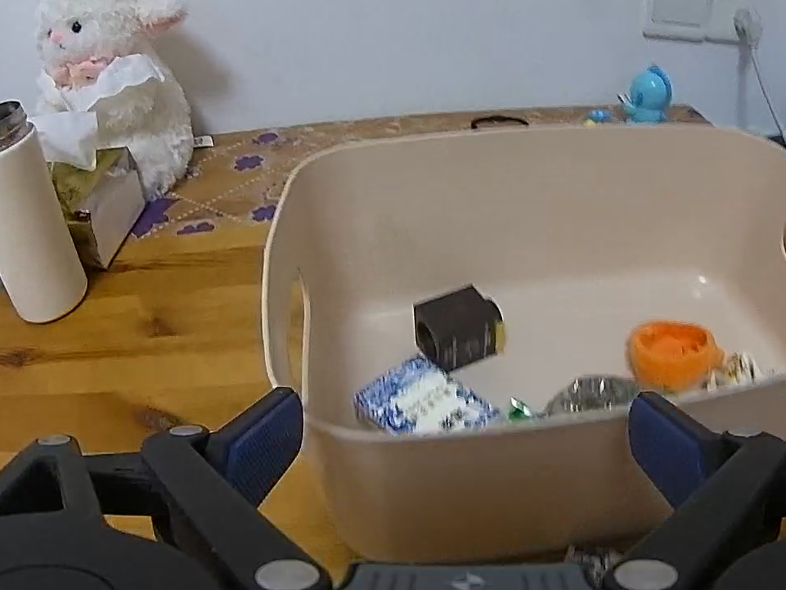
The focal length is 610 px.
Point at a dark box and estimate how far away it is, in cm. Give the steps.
Location: (459, 328)
Opposite edges: (416, 345), (500, 312)
Apparent span = √((500 - 416)² + (345 - 312)²) = 90 px
Real span ≈ 5.4 cm
Distance from the camera = focal length × real span / apparent span = 610 × 5.4 / 90 = 36.6 cm
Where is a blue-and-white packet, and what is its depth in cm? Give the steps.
Location: (422, 406)
Opposite edges: (354, 402), (471, 390)
Apparent span = √((471 - 354)² + (402 - 390)²) = 118 px
Real span ≈ 6.2 cm
Distance from the camera = focal length × real span / apparent span = 610 × 6.2 / 118 = 32.1 cm
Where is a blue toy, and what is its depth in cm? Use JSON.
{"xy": [649, 96], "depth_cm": 63.6}
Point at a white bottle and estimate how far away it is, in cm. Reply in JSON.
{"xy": [21, 226], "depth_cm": 33.7}
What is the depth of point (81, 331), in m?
0.375
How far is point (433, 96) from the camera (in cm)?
67.6
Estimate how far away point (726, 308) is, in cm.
40.6
